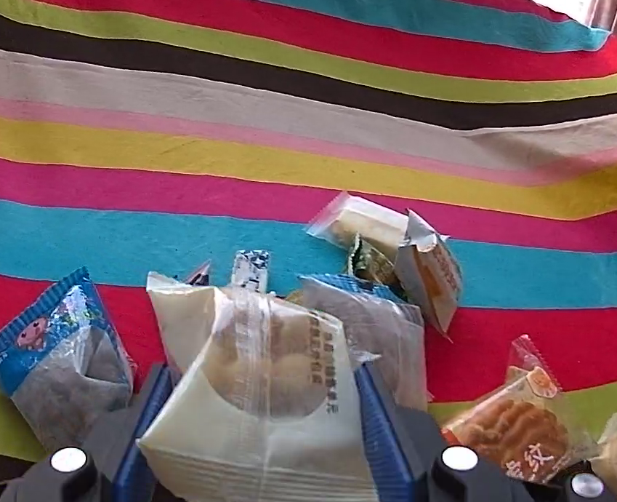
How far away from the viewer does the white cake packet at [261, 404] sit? about 9.4 cm
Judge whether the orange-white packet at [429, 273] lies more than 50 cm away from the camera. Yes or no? no
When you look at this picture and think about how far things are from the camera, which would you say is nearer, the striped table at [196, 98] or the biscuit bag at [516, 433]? the biscuit bag
